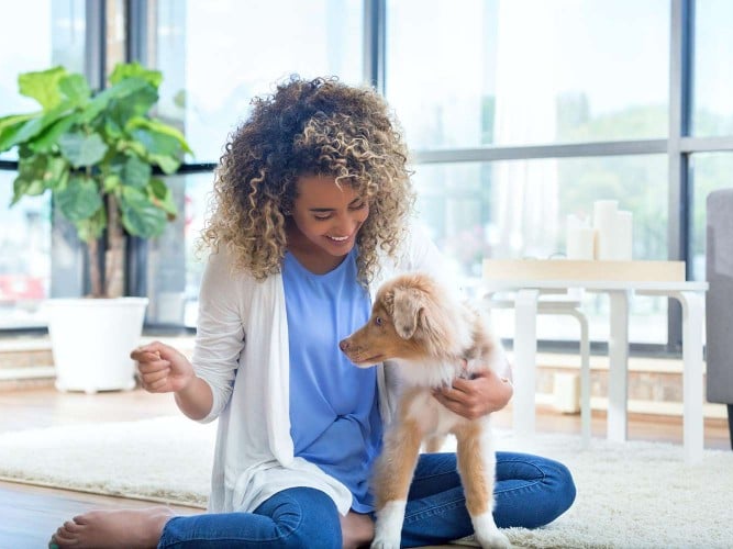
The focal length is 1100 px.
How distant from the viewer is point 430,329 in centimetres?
195

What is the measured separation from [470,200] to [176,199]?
178 cm

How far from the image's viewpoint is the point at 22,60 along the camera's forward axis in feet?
18.9

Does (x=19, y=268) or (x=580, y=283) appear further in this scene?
(x=19, y=268)

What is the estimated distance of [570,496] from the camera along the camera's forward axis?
2.31 meters

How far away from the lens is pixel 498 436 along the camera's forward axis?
12.4ft

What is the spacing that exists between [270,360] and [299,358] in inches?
3.8

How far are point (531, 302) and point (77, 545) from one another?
1780 mm

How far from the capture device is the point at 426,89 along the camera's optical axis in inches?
206

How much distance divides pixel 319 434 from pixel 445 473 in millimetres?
311

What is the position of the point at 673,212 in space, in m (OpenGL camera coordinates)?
(1.28, 0.26, -4.58)

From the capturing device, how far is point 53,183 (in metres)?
5.43

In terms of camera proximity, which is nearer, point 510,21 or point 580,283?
point 580,283

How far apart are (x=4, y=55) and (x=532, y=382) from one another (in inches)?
144

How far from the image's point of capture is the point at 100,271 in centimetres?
594

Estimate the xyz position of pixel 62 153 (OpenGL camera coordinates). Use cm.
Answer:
(-150, 60, -540)

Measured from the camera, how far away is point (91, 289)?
6004 millimetres

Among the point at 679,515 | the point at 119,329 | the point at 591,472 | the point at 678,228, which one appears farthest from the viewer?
the point at 119,329

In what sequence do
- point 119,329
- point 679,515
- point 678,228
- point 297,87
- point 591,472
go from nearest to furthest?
point 297,87 < point 679,515 < point 591,472 < point 678,228 < point 119,329

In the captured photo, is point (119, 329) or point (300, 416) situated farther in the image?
point (119, 329)

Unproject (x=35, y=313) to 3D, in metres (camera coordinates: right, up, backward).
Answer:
(-1.76, -0.21, -5.83)

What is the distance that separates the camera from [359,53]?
5.39m

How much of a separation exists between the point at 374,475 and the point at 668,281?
5.32ft
